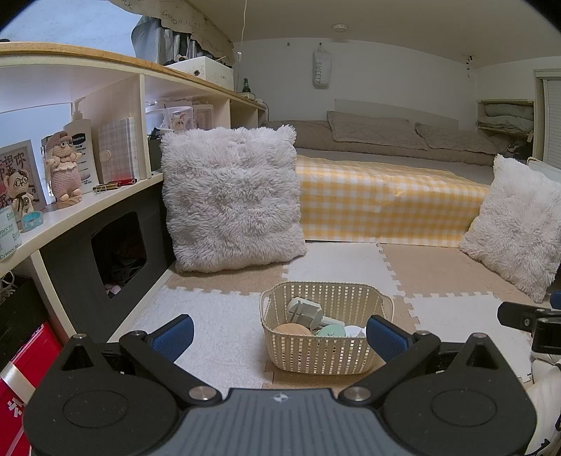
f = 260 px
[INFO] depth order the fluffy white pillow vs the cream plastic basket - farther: the fluffy white pillow
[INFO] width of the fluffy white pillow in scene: 35 cm
